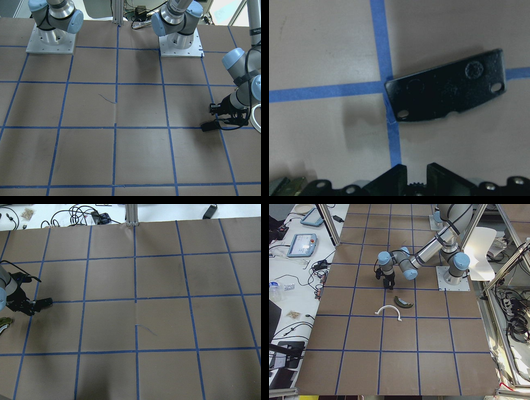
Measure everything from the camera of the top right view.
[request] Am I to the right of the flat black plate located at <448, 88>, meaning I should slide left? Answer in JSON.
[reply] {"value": false}
